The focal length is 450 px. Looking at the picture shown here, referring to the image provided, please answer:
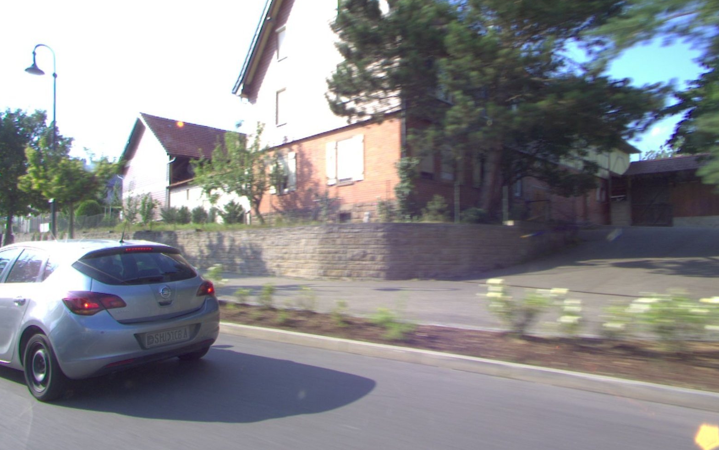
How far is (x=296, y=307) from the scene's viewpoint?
345 inches

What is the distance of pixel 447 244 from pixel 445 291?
3.11m

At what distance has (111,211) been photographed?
50098mm

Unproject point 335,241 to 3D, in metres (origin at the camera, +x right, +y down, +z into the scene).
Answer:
(-0.74, 0.49, 14.03)

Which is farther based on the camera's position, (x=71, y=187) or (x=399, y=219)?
(x=399, y=219)

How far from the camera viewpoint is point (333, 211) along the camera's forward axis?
18.3 m

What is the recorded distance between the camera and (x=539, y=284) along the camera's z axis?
1155cm

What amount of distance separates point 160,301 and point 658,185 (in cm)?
3903

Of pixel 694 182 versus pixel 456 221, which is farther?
pixel 694 182

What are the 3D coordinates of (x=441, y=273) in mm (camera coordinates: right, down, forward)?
(2443, 1380, 13323)

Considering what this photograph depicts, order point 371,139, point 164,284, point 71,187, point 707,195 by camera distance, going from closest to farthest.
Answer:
point 164,284 → point 71,187 → point 371,139 → point 707,195

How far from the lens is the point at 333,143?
18448 millimetres

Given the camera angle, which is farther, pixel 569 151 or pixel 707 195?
pixel 707 195

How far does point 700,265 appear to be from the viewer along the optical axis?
1229 cm

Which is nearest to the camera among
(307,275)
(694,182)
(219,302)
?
(219,302)

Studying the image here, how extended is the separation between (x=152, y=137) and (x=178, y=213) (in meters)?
10.0

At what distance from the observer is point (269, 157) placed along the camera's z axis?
21.2 m

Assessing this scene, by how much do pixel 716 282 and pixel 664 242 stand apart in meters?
8.52

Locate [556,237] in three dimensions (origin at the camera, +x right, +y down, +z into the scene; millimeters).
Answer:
(7366, 454, 16629)

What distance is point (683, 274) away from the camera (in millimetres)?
11168

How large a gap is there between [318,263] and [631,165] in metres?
31.6

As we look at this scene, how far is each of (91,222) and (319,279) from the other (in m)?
33.6

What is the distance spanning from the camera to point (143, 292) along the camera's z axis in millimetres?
4186
